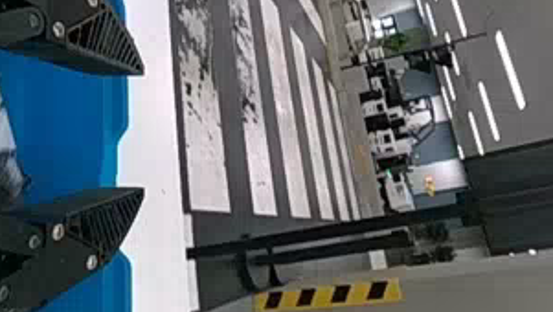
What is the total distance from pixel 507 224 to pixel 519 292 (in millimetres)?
737

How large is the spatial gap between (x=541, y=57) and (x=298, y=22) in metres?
2.933

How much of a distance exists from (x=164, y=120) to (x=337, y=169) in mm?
5053

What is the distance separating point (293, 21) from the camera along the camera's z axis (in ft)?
15.702

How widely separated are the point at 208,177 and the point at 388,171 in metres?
7.593

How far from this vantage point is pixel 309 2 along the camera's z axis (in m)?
6.258

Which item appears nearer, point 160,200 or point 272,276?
point 160,200

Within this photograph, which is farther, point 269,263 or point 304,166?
point 304,166

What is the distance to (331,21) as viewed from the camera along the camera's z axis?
6882 millimetres

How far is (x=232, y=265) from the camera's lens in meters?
2.155

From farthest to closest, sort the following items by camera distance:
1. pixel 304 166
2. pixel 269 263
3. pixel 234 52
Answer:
pixel 304 166
pixel 234 52
pixel 269 263

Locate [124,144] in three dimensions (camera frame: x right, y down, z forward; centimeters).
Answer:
(-14.7, -1.2, 38.1)

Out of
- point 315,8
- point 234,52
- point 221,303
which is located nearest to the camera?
point 221,303

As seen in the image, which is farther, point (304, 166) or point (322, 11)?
point (322, 11)

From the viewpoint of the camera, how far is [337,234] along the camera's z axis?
56.62 inches

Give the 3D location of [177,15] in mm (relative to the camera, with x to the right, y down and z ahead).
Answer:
(-537, -761, 2101)

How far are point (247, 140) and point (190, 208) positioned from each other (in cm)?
91.3

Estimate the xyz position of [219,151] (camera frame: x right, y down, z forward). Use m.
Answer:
(-0.323, -0.029, 2.265)

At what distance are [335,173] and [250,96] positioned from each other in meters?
2.648

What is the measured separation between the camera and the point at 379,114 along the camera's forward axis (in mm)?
8423

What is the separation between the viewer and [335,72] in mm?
6826

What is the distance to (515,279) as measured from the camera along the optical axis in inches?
72.90

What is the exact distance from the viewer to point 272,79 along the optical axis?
11.535 feet
